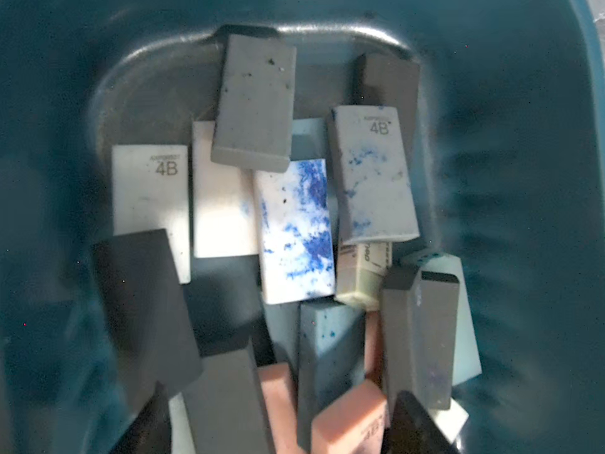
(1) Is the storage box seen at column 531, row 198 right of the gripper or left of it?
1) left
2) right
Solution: 2
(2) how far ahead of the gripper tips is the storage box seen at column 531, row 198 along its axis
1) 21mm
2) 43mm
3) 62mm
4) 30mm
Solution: 3
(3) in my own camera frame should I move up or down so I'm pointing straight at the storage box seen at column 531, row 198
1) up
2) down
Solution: 1
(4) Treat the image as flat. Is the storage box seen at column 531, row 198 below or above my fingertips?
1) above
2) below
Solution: 1
